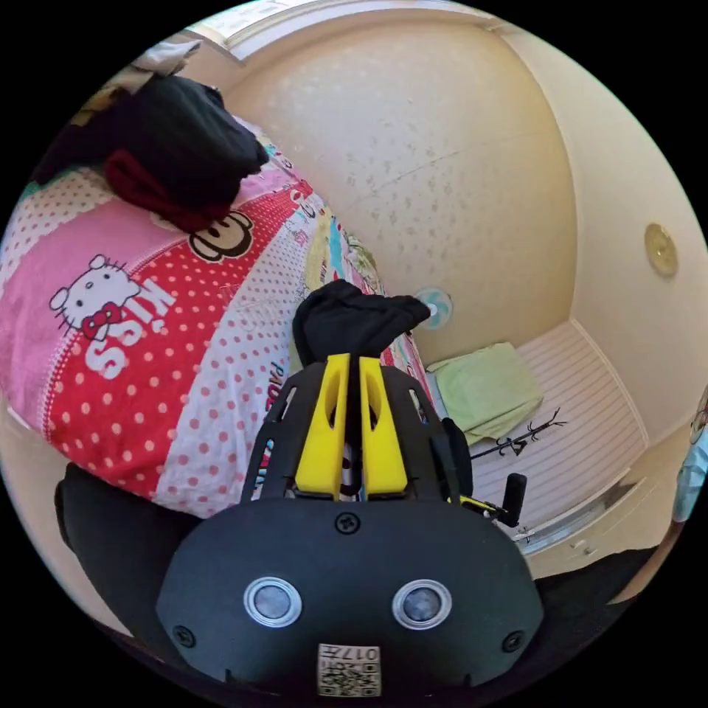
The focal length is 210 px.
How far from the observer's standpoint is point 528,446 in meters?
2.150

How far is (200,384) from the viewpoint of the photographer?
19.4cm

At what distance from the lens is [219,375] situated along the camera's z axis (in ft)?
0.724

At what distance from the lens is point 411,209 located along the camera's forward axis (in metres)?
1.535

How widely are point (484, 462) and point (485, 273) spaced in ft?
8.115

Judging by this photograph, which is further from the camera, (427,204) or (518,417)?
(518,417)

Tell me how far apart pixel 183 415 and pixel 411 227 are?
6.861 ft

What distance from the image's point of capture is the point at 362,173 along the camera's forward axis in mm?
1305

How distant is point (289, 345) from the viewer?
1.277 feet

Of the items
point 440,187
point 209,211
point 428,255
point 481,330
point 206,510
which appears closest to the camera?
point 206,510

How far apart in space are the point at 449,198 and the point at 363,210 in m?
0.797

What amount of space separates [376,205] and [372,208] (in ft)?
0.139

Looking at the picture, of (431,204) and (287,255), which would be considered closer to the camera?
(287,255)

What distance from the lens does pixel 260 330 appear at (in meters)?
0.330

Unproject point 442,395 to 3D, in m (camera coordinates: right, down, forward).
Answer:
(1.188, 0.485, 2.759)

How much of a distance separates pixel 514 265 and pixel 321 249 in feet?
7.551

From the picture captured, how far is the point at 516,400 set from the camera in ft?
7.387

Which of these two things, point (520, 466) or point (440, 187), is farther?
point (520, 466)

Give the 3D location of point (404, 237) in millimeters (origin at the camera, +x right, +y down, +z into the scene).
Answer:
(440, -1167, 1742)

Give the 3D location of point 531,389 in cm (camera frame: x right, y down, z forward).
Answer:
(232.8, 37.6, 221.4)

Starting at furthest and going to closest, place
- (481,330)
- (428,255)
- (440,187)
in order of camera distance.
(481,330) → (428,255) → (440,187)

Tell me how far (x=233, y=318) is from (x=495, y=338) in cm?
334.1

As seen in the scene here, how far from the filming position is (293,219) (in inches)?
28.24
